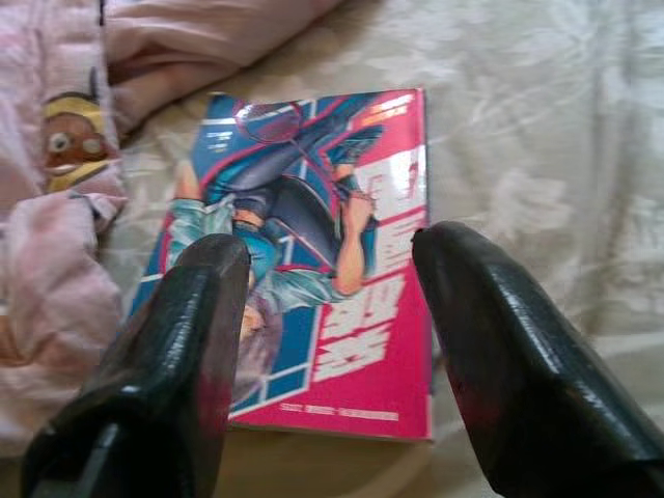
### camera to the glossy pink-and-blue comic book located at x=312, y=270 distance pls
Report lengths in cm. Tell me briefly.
20.7cm or so.

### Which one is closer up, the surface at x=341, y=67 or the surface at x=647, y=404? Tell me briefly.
It looks like the surface at x=647, y=404 is nearer.

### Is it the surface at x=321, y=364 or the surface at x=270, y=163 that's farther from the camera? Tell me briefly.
The surface at x=270, y=163, it's more distant.

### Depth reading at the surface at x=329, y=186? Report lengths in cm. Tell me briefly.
About 23.5cm.

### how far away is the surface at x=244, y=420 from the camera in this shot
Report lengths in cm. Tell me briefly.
Somewhere near 17.2cm.

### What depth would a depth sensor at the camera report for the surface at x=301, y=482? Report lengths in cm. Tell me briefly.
Roughly 17.6cm.

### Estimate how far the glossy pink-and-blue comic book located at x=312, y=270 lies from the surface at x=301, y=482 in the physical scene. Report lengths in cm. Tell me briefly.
Approximately 9.4cm.

